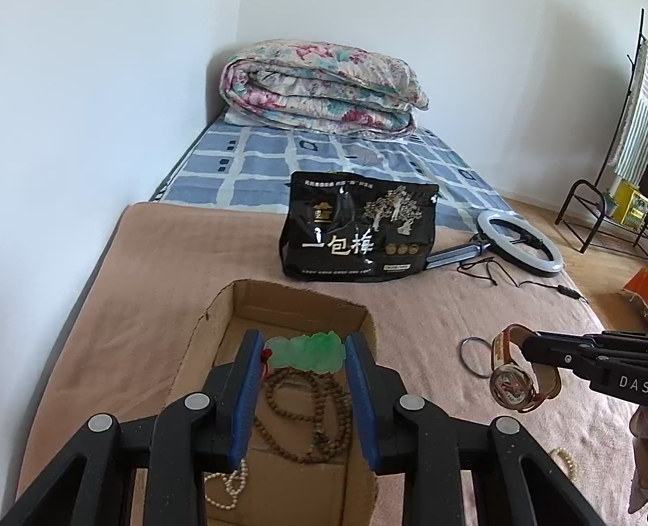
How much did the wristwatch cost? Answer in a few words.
Can't tell from the photo
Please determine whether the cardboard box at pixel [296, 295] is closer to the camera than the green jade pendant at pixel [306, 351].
No
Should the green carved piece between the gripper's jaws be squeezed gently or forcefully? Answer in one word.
Gently
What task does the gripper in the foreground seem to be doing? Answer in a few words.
Moving jewelry with a cardboard box
